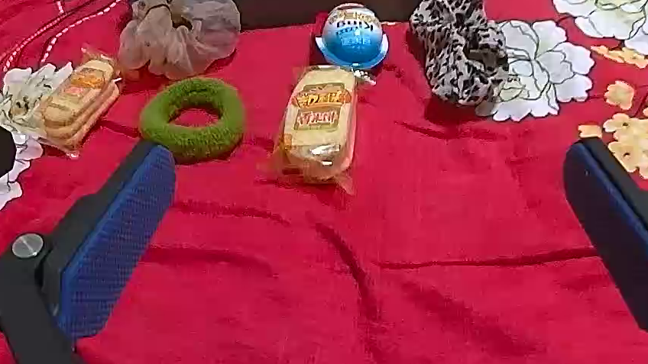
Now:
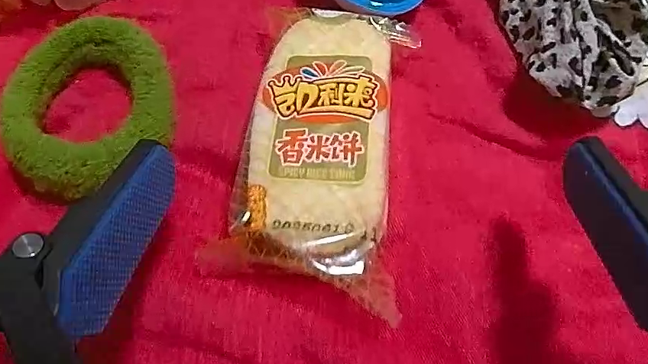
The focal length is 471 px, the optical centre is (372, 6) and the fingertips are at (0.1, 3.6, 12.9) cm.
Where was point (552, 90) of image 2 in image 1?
[443, 97]
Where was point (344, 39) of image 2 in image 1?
[331, 76]
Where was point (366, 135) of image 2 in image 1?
[339, 112]
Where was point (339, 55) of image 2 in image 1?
[329, 82]
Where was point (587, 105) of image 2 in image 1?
[461, 102]
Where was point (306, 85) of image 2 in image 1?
[312, 95]
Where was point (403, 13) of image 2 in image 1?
[368, 69]
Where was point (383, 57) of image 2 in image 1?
[351, 83]
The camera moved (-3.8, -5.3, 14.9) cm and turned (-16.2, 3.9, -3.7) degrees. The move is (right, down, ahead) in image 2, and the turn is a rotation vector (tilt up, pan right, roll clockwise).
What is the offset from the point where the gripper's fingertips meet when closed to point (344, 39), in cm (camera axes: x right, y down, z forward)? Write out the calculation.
Same point in image 1: (331, 76)
Lens distortion: small
With the camera's turn undone = (331, 76) rotated by (16.2, -3.9, 3.7) degrees = (298, -62)
Disparity in y = -62 - 39 = -101 px
Pixels from centre = -62 - 6 = -68 px
Depth = (focal length * move down - pixels from centre * move ahead) / disparity = (471 * (-5.3) - (-68) * 14.9) / (-101) = (-2496.3 - (-1013.2)) / (-101) = -1483.1 / (-101) = 14.7 cm
Right of the camera = (x - centre x) * depth / focal length = (344 - 372) * 14.7 / 471 = -0.9 cm
Down from the camera = (y - centre y) * depth / focal length = (39 - 6) * 14.7 / 471 = 1.0 cm
Offset = (right, down, depth) - fingertips = (-0.9, 1.0, 14.7) - (0.1, 3.6, 12.9) = (-1.0, -2.6, 1.8) cm
Between the fingers? no
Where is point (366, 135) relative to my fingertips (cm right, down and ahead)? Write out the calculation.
Same point in image 1: (339, 112)
Lens distortion: small
With the camera's turn undone = (339, 112) rotated by (16.2, -3.9, 3.7) degrees = (305, -26)
Disparity in y = -26 - 135 = -161 px
Pixels from centre = -26 - 6 = -32 px
Depth = (focal length * move down - pixels from centre * move ahead) / disparity = (471 * (-5.3) - (-32) * 14.9) / (-161) = (-2496.3 - (-476.8)) / (-161) = -2019.5 / (-161) = 12.5 cm
Right of the camera = (x - centre x) * depth / focal length = (366 - 372) * 12.5 / 471 = -0.2 cm
Down from the camera = (y - centre y) * depth / focal length = (135 - 6) * 12.5 / 471 = 3.4 cm
Offset = (right, down, depth) - fingertips = (-0.2, 3.4, 12.5) - (0.1, 3.6, 12.9) = (-0.3, -0.2, -0.4) cm
Between the fingers? yes
